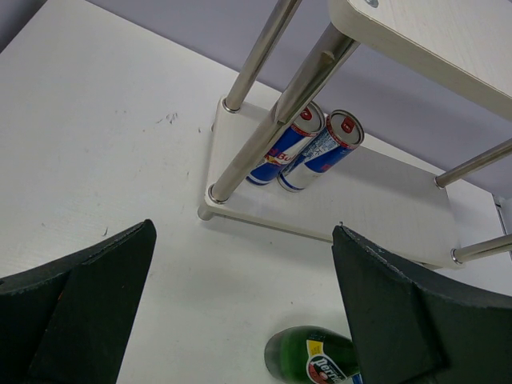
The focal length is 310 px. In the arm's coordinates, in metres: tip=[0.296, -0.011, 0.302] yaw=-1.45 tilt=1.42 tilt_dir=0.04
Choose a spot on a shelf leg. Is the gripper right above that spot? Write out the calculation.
Shelf leg: at (334, 47)
Where the gripper would land: (149, 315)
Offset right in the image ≈ 0.053 m
Offset up in the image ≈ 0.136 m
Image right, in the arm's axes = (cos(yaw), sin(yaw)) = (cos(-1.45), sin(-1.45)) = (0.121, -0.993)
Image up, in the arm's axes = (-sin(yaw), cos(yaw)) = (0.993, 0.121)
Move = offset right × image right + offset up × image up = 0.053 × (0.121, -0.993) + 0.136 × (0.993, 0.121) = (0.141, -0.036) m
Target = tip + move = (0.296, -0.011) + (0.141, -0.036) = (0.437, -0.047) m
Length of the move = √(0.141² + (-0.036)²) = 0.146 m
Lined up (within 0.02 m)? 0.146 ≥ 0.02, so no
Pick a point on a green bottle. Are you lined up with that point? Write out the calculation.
Green bottle: at (305, 355)
Where the gripper would land: (149, 315)
Offset right in the image ≈ 0.159 m
Offset up in the image ≈ -0.042 m
Image right, in the arm's axes = (cos(yaw), sin(yaw)) = (cos(-1.45), sin(-1.45)) = (0.121, -0.993)
Image up, in the arm's axes = (-sin(yaw), cos(yaw)) = (0.993, 0.121)
Move = offset right × image right + offset up × image up = 0.159 × (0.121, -0.993) + (-0.042) × (0.993, 0.121) = (-0.022, -0.163) m
Target = tip + move = (0.296, -0.011) + (-0.022, -0.163) = (0.274, -0.174) m
Length of the move = √((-0.022)² + (-0.163)²) = 0.164 m
Lined up (within 0.02 m)? 0.164 ≥ 0.02, so no
